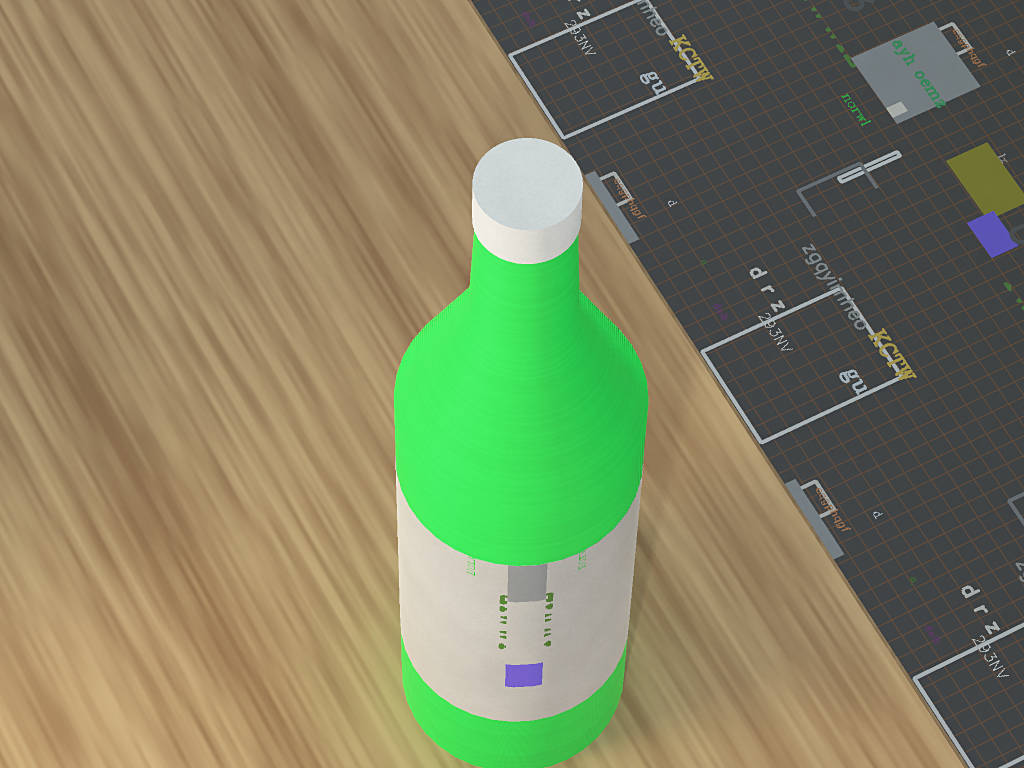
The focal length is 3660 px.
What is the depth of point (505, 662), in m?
1.161
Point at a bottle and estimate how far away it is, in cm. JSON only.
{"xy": [518, 483], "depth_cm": 106.7}
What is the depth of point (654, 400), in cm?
130.7
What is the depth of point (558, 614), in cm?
113.6
